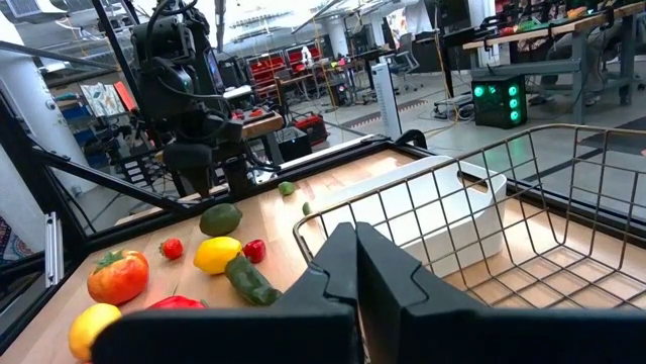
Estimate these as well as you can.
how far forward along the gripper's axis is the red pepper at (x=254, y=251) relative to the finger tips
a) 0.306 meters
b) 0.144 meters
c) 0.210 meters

a

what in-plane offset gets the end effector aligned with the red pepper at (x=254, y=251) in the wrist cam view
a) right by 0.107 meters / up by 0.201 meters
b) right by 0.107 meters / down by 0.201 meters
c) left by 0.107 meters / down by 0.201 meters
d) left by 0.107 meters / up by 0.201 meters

c

